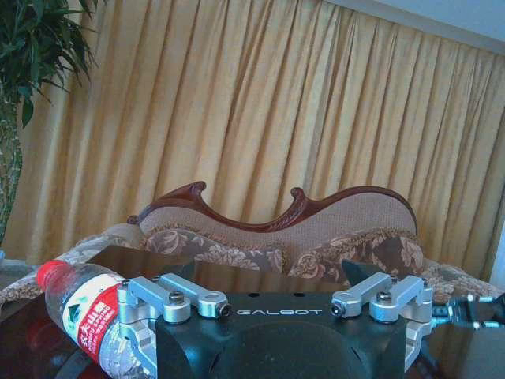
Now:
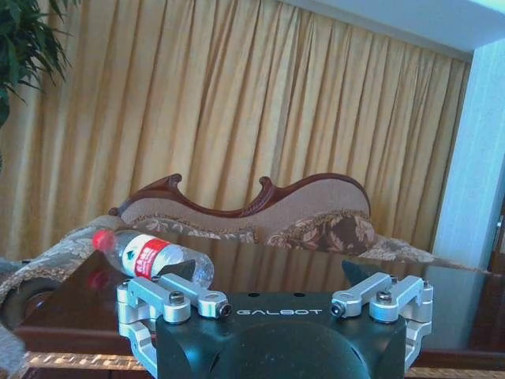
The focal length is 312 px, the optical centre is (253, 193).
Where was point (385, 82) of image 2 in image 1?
[434, 87]
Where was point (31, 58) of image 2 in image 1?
[59, 57]
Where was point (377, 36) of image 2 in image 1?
[427, 36]
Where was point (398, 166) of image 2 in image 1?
[448, 180]
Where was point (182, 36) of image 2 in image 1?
[214, 37]
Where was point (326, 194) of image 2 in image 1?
[366, 210]
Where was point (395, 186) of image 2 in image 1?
[444, 203]
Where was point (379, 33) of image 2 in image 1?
[429, 33]
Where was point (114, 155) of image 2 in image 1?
[138, 160]
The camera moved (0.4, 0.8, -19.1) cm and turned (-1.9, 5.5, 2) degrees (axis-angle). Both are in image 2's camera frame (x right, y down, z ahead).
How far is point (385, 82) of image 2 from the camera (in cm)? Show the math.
Same point in image 1: (434, 87)
Lens distortion: small
With the camera's turn undone = (434, 87) rotated by (1.9, -5.5, -2) degrees = (394, 75)
Shift in x = 394 − 385 = 9 px, too small to triangulate
Depth ≈ 276.1 cm
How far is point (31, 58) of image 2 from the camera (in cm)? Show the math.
Same point in image 1: (59, 57)
Lens distortion: small
With the camera's turn undone = (59, 57) rotated by (1.9, -5.5, -2) degrees = (6, 42)
Shift in x = 6 − 31 = -25 px
Pixels from centre = 6 − 253 = -247 px
Depth = (focal length × move right − pixels from centre × move ahead) ÷ shift = (312 × 0.4 − (-247) × (-19.1)) ÷ (-25) = (124.8 − 4717.7) ÷ (-25) = -4592.9 ÷ (-25) = 183.7 cm
